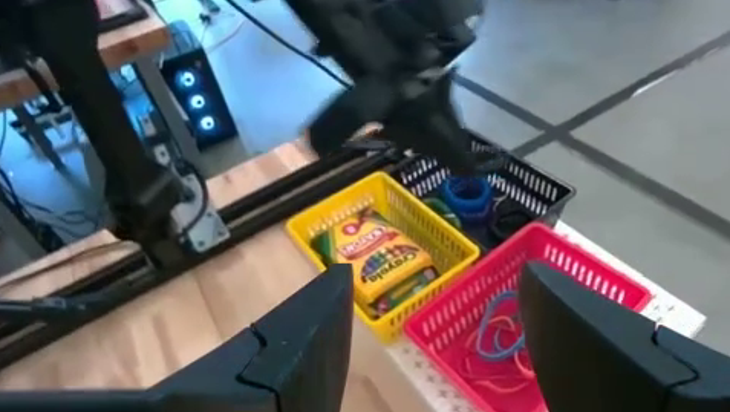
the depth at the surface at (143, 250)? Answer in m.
0.71 m.
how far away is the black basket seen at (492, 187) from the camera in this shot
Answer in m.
0.53 m.
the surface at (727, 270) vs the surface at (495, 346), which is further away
The surface at (727, 270).
